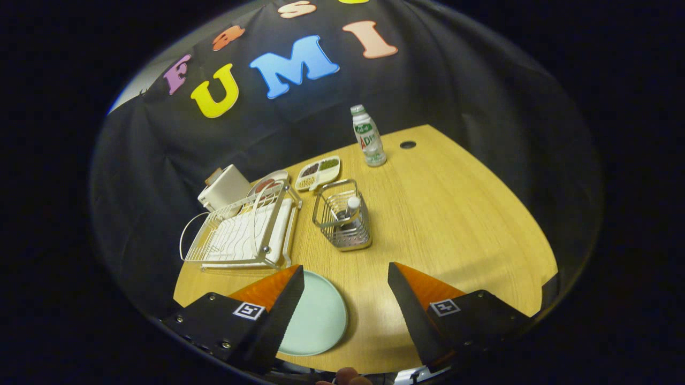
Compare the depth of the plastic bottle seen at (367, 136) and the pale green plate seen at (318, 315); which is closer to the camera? The pale green plate.
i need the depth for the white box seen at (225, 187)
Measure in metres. 0.557 m.
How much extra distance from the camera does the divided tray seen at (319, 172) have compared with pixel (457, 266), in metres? 0.365 m.
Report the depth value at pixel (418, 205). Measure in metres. 0.333 m.
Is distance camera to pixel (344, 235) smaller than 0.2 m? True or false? False.
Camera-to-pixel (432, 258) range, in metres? 0.234 m.
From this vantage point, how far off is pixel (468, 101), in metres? 0.515 m.
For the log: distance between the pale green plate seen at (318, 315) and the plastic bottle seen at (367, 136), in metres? 0.463 m.
